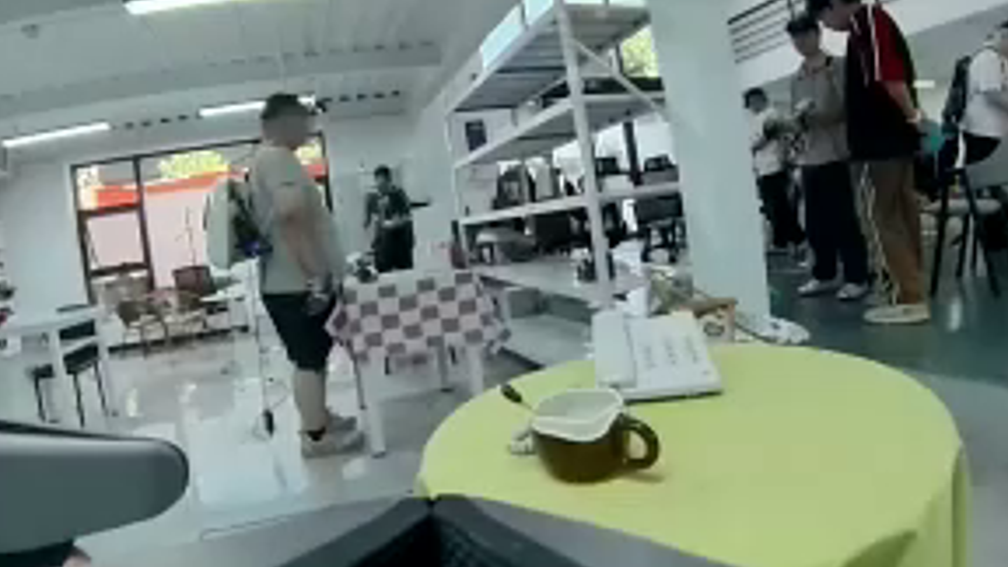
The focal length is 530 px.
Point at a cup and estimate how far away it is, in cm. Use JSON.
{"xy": [586, 439], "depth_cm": 46.2}
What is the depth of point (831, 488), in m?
0.358
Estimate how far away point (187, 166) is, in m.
4.964
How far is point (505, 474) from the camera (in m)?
0.509
